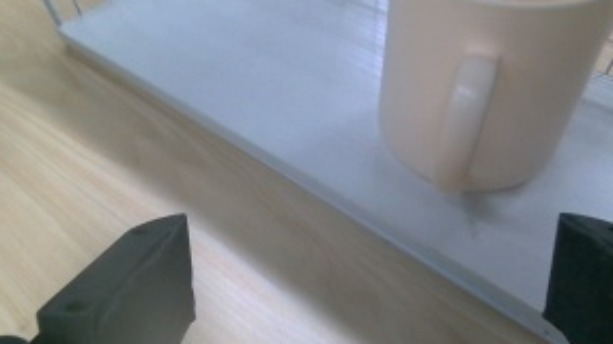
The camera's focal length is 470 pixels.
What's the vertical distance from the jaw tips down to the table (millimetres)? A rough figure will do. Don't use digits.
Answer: eighty-seven millimetres
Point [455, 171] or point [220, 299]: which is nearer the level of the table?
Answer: point [220, 299]
